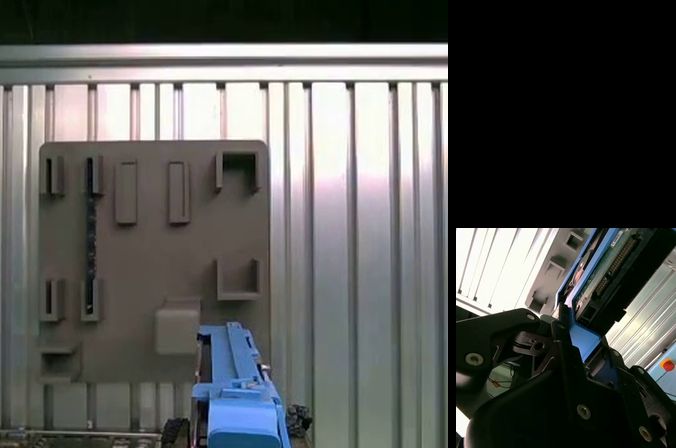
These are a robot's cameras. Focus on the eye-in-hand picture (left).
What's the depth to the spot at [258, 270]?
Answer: about 43.7 cm
